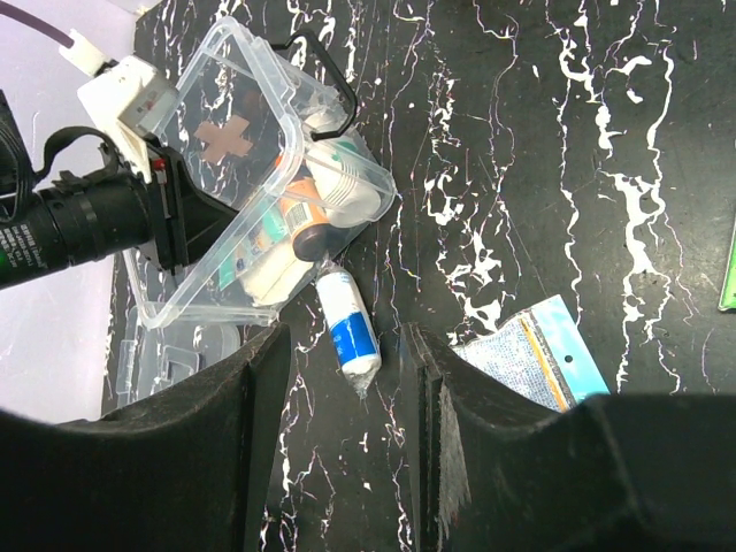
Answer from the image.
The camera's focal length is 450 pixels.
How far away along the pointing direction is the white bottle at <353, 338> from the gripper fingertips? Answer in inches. 4.2 in or so.
